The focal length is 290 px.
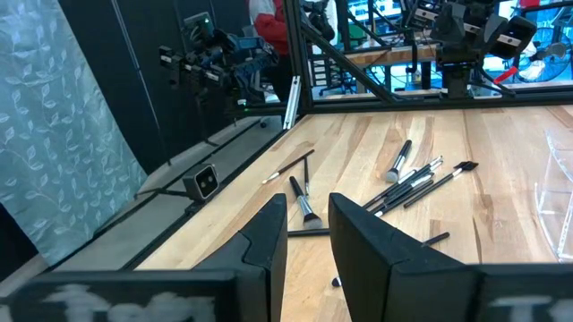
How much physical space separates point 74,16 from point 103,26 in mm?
183

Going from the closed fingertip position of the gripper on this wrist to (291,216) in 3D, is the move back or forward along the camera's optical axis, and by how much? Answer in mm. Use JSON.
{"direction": "forward", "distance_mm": 288}

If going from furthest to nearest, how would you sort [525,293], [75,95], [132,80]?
[132,80] > [75,95] > [525,293]

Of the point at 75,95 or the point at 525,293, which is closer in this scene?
the point at 525,293

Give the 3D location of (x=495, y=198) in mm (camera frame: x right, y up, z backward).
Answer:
(259, -46, -355)

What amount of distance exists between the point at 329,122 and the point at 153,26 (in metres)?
2.247

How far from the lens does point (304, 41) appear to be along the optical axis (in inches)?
28.37

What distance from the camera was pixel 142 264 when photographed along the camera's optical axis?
36.1 centimetres

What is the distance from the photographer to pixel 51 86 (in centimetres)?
162.6

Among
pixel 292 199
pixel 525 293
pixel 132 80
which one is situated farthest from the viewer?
pixel 132 80

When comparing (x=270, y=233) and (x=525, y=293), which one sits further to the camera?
(x=270, y=233)

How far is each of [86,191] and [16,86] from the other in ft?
2.220

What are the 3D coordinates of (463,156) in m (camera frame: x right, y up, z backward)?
(0.281, 0.006, -0.456)

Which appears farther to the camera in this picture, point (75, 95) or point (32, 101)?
point (75, 95)

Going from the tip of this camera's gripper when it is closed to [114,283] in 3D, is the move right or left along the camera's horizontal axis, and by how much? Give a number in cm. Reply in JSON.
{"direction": "left", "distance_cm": 3.1}

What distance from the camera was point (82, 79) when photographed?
180.0 centimetres

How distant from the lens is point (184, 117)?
2700 mm

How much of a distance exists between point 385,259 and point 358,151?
1.626ft

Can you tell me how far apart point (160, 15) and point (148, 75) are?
1.772 feet

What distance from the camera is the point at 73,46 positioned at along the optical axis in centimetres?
175.1

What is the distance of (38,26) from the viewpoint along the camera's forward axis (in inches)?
62.07

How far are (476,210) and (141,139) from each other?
2.380 m

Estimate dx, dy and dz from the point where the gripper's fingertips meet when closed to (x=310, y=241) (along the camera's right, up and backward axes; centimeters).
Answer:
(2.0, -7.7, -23.8)

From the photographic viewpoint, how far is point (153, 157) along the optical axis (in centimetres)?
240.4

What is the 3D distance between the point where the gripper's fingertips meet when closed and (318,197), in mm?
323

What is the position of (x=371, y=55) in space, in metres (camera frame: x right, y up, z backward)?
(0.500, 0.612, -1.684)

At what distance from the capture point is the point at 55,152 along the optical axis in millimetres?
1639
